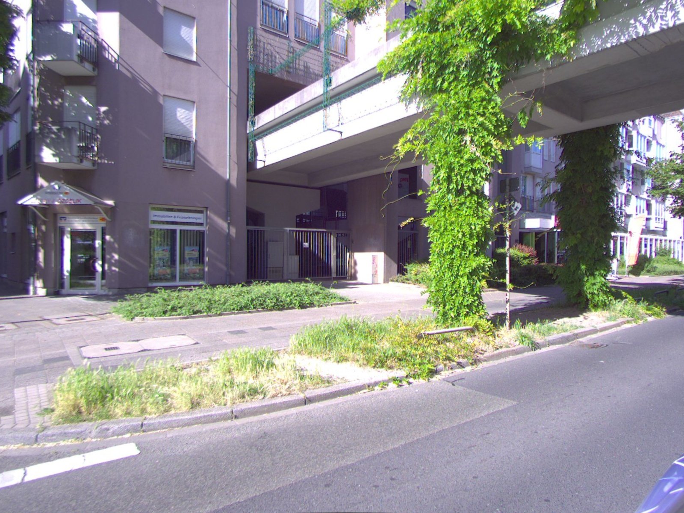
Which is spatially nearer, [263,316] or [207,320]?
[207,320]

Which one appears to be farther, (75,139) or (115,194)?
(115,194)

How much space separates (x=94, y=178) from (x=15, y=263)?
5.76 metres

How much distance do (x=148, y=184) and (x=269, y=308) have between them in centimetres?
692

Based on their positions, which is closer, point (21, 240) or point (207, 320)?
point (207, 320)

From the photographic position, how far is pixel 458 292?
7.65 meters

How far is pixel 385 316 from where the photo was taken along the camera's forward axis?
9.34 m

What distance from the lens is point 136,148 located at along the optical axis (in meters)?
13.5

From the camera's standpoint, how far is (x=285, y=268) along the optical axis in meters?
17.1

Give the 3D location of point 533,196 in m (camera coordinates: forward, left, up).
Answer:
(28.18, -12.84, 3.87)

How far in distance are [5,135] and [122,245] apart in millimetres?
8811

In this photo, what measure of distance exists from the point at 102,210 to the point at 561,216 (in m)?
13.3

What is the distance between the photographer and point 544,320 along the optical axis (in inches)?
367

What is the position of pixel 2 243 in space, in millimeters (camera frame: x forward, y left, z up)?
(18523, 14669, 534)

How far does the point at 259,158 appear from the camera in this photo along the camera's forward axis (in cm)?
1545

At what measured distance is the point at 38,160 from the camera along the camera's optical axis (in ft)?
40.1

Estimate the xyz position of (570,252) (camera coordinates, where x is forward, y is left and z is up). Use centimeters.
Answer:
(1113, -604, 11)

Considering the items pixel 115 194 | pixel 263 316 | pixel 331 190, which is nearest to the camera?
pixel 263 316

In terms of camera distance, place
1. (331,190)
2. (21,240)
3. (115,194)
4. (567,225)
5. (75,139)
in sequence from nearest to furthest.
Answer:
(567,225)
(75,139)
(115,194)
(21,240)
(331,190)

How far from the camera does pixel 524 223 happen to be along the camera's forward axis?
23.7 meters

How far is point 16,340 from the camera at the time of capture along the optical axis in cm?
690

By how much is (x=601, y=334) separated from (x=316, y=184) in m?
13.8

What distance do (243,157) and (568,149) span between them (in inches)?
423
